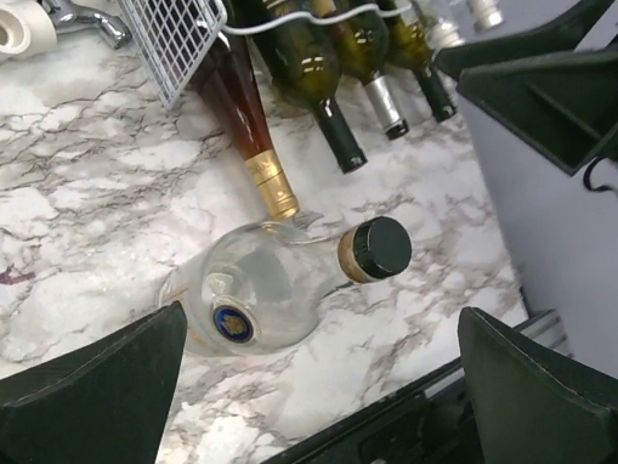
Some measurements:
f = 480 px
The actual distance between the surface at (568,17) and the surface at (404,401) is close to 39.5 centimetres.
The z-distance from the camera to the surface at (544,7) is 61.5 centimetres.
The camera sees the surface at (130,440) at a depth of 11.1 centimetres.
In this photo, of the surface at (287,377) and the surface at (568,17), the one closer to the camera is the surface at (568,17).
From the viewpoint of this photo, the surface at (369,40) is 51.8 centimetres away.
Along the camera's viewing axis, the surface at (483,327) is 12.0 centimetres out.
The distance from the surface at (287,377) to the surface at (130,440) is 35.3 centimetres.
